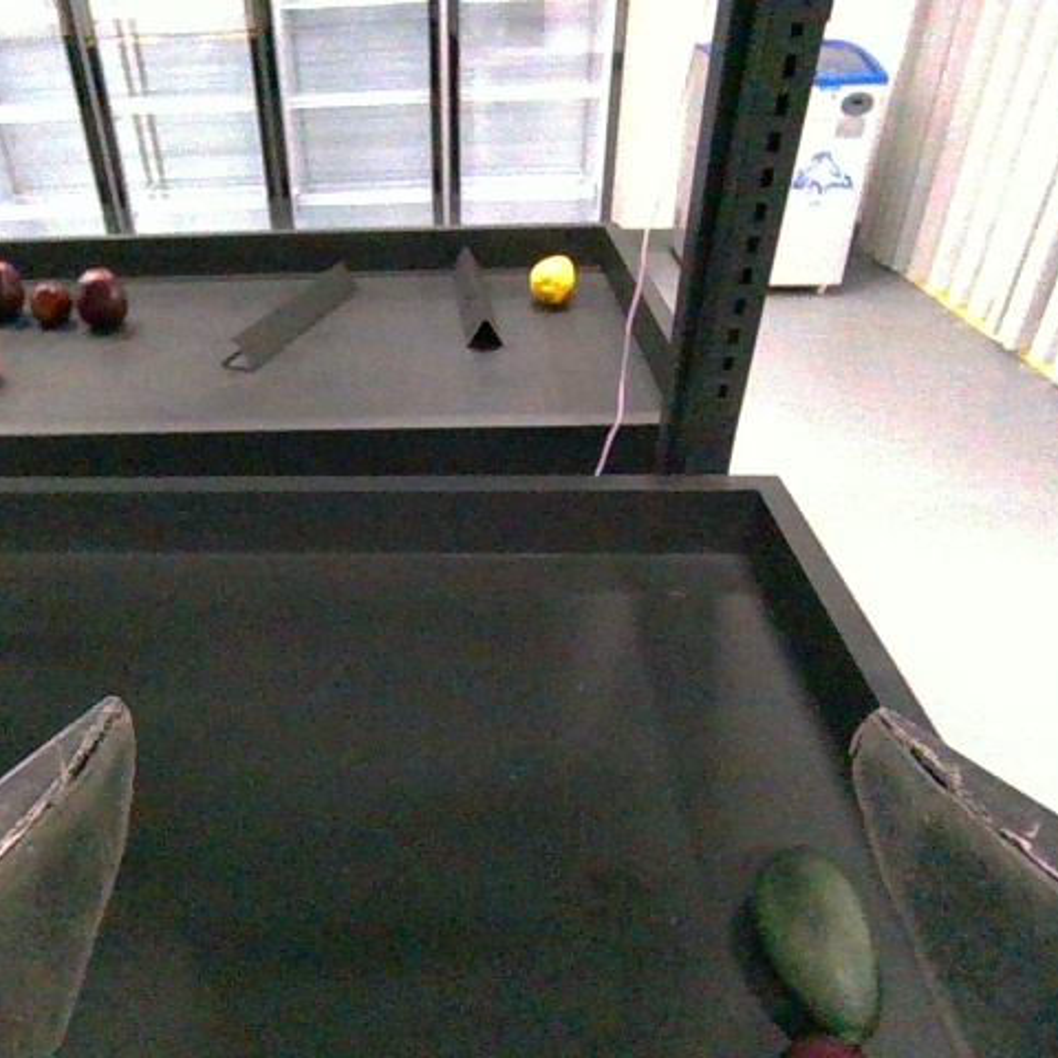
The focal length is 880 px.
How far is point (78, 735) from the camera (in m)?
0.09
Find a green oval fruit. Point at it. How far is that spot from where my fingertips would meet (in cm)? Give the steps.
Where the fingertips would meet: pixel (490, 737), depth: about 10.0 cm
Green oval fruit: pixel (816, 937), depth: about 44.1 cm
Forward = object depth - fingertip depth = 44.1 - 10.0 = 34.1 cm
Right of the fingertips: about 19.2 cm
Down from the fingertips: about 17.9 cm
Total distance = sqrt(forward^2 + right^2 + down^2) = sqrt(34.1^2 + 19.2^2 + 17.9^2) = 43.0 cm
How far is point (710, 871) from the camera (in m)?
0.52
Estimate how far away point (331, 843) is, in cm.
54.8
